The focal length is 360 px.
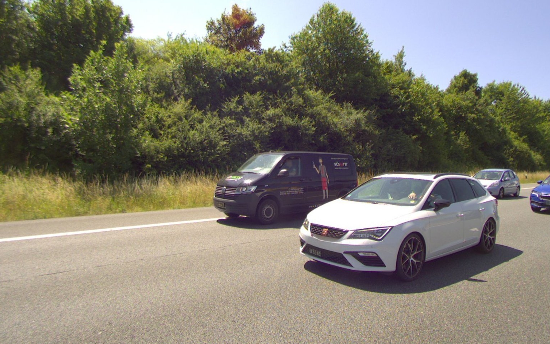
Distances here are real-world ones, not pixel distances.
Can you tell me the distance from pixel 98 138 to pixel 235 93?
10.4 m

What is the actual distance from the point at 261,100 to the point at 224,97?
2414 millimetres

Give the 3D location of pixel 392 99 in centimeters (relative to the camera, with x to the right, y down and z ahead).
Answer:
(1021, -607, 3073)

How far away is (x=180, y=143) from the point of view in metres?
17.6

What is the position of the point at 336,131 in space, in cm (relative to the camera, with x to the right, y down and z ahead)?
(411, -261, 2382)

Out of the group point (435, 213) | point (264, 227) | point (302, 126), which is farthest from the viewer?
point (302, 126)

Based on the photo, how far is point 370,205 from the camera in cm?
527

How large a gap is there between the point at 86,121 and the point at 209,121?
20.6 feet

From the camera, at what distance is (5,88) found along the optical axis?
1471 cm

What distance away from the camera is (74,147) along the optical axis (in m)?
16.3

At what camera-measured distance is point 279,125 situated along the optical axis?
21387 mm

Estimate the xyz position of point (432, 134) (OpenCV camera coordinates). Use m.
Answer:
(13.27, -3.03, 29.89)

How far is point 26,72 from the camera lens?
17.0m

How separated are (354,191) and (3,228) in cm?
819

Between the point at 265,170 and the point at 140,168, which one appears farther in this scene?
the point at 140,168

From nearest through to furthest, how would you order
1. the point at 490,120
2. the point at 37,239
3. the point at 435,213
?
the point at 435,213, the point at 37,239, the point at 490,120

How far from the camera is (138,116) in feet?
60.0

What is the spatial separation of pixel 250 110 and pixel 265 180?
480 inches

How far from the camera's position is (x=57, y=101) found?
51.9 feet

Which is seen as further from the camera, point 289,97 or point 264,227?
point 289,97

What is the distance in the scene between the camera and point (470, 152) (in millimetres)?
40664

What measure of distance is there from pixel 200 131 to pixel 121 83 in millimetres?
4410
